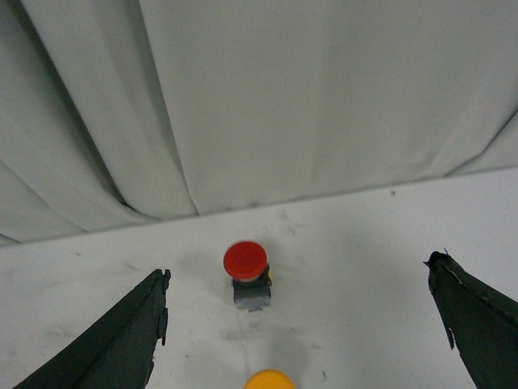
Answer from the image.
gripper opening for the red-capped button at (245, 259) (millimetres) ... 37
lens-to-red-capped button at (245, 259) distance (millimetres) ... 279
